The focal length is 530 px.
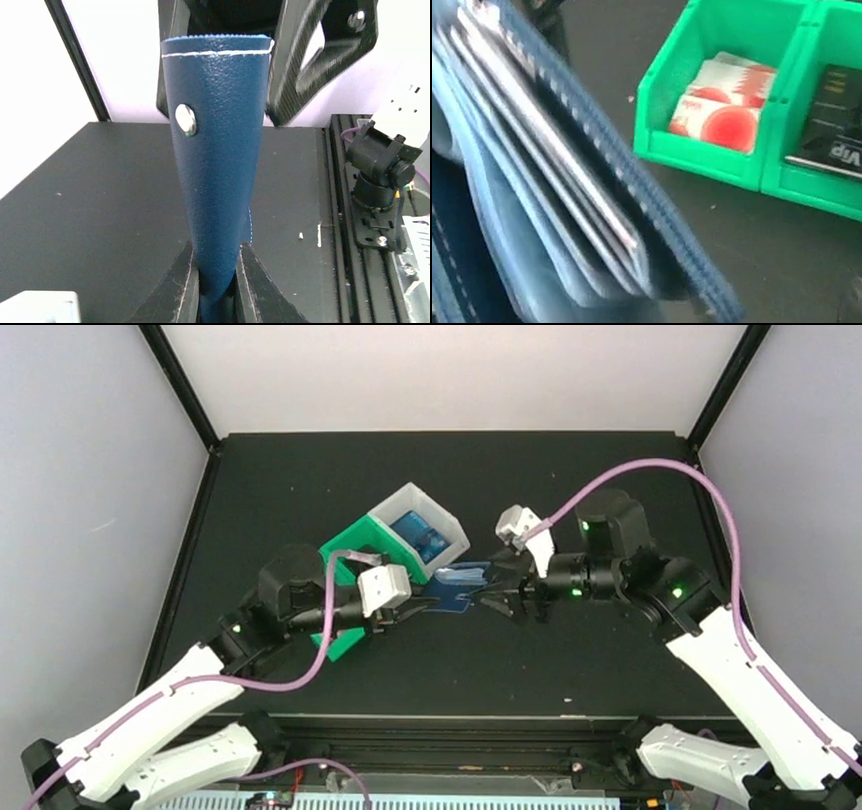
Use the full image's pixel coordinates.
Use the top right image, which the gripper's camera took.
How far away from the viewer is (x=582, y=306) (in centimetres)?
7.6

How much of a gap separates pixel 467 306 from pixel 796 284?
37.5 cm

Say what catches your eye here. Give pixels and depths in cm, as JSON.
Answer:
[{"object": "holder", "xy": [505, 188], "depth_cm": 7.7}]

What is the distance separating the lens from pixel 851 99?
1.579 ft

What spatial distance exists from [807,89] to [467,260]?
16.71 inches

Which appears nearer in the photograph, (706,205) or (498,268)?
(498,268)

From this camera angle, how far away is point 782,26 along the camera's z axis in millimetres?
496

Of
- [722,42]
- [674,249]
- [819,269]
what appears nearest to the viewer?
[674,249]

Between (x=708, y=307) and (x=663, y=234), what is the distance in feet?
0.04

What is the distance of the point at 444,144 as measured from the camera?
8.1 cm

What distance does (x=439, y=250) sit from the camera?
7.3 cm

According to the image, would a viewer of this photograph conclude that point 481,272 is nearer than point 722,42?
Yes

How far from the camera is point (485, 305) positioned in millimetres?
83

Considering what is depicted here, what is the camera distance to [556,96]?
0.08 metres

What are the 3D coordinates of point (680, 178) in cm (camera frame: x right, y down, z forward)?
(3.2, 1.6, 49.5)

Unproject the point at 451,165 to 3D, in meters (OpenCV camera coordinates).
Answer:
(-0.030, 0.001, 0.082)

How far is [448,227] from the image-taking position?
0.248 ft

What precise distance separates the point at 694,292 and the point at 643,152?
16.16 inches
